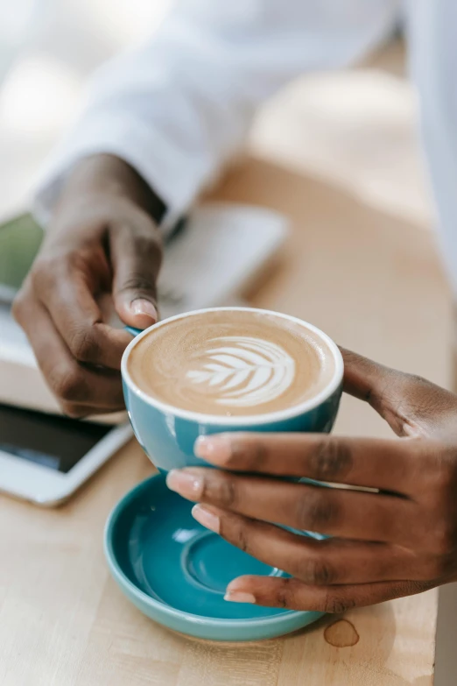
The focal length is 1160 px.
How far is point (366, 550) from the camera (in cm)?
52.3
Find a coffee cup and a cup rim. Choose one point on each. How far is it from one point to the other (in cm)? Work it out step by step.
Coffee cup: pixel (227, 379), depth: about 54.1 cm
Cup rim: pixel (247, 417), depth: about 50.7 cm
Difference across the image: about 1.8 cm
Depth difference = 54.1 - 50.7 = 3.4 cm
Total distance = sqrt(difference across the image^2 + depth difference^2) = sqrt(1.8^2 + 3.4^2) = 3.8 cm
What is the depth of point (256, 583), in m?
0.529
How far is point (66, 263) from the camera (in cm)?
67.4
